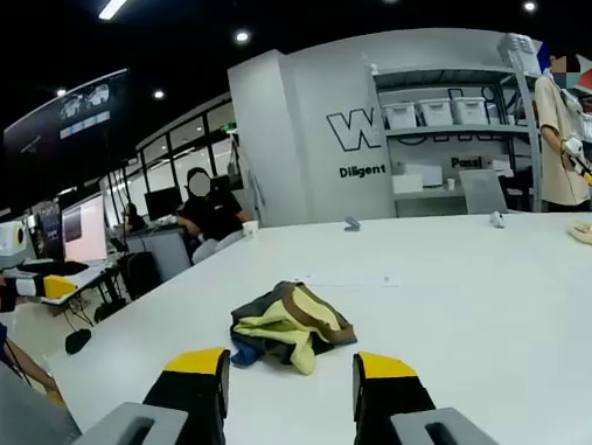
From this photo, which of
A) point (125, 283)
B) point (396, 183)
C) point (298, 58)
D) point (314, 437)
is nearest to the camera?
point (314, 437)

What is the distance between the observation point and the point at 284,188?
2.76 meters

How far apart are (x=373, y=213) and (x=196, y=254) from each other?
1910mm

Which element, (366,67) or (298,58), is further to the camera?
(298,58)

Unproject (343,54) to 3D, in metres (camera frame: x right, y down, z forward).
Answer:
(0.582, -1.985, 2.385)

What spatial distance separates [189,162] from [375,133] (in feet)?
10.17

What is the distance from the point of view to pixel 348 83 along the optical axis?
2.47 meters

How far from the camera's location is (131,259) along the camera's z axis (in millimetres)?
2215

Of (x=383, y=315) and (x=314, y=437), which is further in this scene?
(x=383, y=315)

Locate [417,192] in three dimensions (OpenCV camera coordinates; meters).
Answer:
(1.039, -0.273, 1.934)

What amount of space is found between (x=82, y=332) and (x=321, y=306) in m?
0.64

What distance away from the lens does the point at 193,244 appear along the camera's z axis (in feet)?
7.30

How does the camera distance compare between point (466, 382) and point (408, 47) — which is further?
point (408, 47)

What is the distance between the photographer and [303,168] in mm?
2734

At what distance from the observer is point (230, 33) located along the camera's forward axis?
2.35 meters

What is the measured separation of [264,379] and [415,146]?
8.735 feet

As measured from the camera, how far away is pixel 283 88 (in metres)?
2.48

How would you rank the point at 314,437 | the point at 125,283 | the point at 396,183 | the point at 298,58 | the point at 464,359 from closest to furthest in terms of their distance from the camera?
the point at 314,437
the point at 464,359
the point at 396,183
the point at 125,283
the point at 298,58

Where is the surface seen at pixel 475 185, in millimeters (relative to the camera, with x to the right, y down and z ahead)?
(1384, -314, 1526)

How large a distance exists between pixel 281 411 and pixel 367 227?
2.759 feet

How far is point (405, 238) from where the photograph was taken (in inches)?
30.92

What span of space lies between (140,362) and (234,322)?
0.22 metres

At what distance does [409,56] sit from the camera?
2117mm
